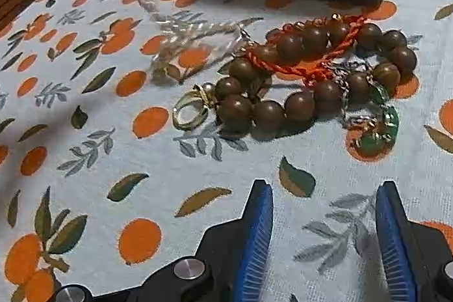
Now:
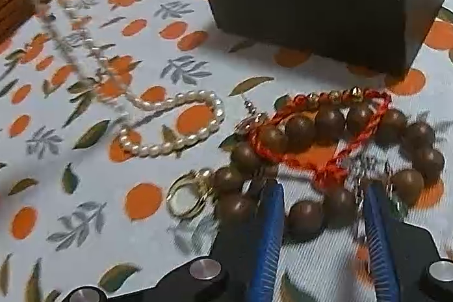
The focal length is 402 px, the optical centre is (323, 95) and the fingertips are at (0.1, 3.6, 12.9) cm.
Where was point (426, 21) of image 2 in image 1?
out of view
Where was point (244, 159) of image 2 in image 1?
[241, 71]
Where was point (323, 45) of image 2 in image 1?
out of view
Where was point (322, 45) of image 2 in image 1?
out of view
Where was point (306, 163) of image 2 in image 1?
[296, 70]
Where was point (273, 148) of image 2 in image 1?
[267, 60]
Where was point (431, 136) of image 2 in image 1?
[404, 41]
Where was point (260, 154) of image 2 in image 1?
[256, 65]
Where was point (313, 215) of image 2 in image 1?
[305, 105]
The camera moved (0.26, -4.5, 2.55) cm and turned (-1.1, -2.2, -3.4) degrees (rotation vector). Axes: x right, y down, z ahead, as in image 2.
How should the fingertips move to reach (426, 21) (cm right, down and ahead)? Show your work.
In image 1: out of view, so can't triangulate
Depth by eye ≈ 21.4 cm
Right of the camera = (x − centre x) × depth / focal length = (426 − 323) × 21.4 / 402 = 5.5 cm
Down from the camera = (y − centre y) × depth / focal length = (21 − 95) × 21.4 / 402 = -3.9 cm
From the fingertips = (right, down, depth) − fingertips = (5.5, -3.9, 21.4) − (0.1, 3.6, 12.9) = (5.4, -7.5, 8.5) cm
Is that point where the fingertips would close? no
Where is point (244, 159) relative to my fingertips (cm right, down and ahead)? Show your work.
In image 1: (241, 71)
Lens distortion: small
Corrected for the turn = (241, 71) rotated by (1.1, 2.2, 3.4) degrees = (259, 59)
Disparity in y = 59 − 159 = -100 px
Pixels from centre = 59 − 95 = -36 px
Depth = (focal length × move down − pixels from centre × move ahead) / disparity = (402 × (-4.5) − (-36) × 2.55) / (-100) = (-1809 − (-91.8)) / (-100) = -1717.2 / (-100) = 17.2 cm
Right of the camera = (x − centre x) × depth / focal length = (244 − 323) × 17.2 / 402 = -3.4 cm
Down from the camera = (y − centre y) × depth / focal length = (159 − 95) × 17.2 / 402 = 2.7 cm
From the fingertips = (right, down, depth) − fingertips = (-3.4, 2.7, 17.2) − (0.1, 3.6, 12.9) = (-3.5, -0.9, 4.3) cm
Is that point where the fingertips would close? no
